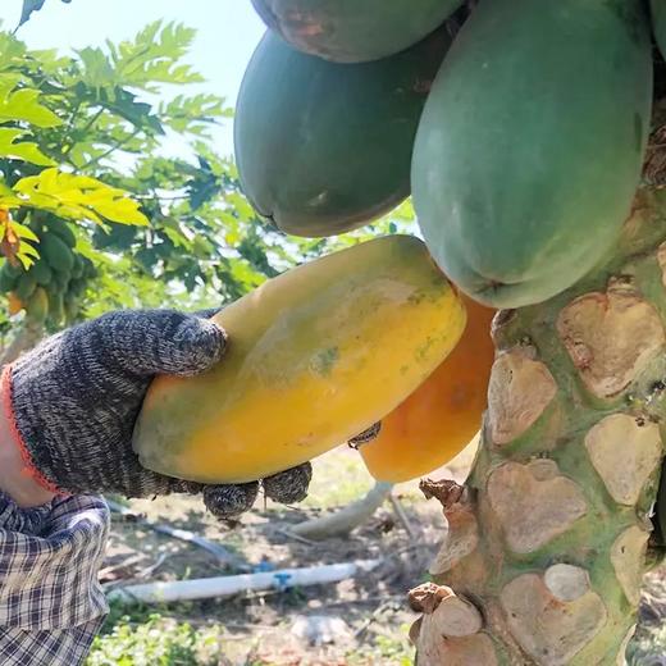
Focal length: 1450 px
How much distance separates the camera from the ripe yellow papaya near x=305, y=364, in inches?
39.4 in.
How far from the camera would you say the white pvc pipe near x=238, y=583 is, in inches?
146.7 in.
How much is the distance from the white pvc pipe near x=238, y=583 to the green papaya near x=329, y=135, in inches?
113.4 in.
What is the Euclidean distance between the spot at pixel x=170, y=441 and the ripe yellow papaya near x=305, y=364, in inches?
5.1 in.
How far does the green papaya near x=329, y=135 lie from the point of view of this shot, in inches?
37.9 in.
Please compare the spot at pixel x=112, y=479 and the spot at pixel x=639, y=1 and say which is nearer to the camera.
The spot at pixel x=639, y=1.
how far away is the spot at pixel x=170, y=441 from the camera in this shot
(Unit: inches)
41.7 in.
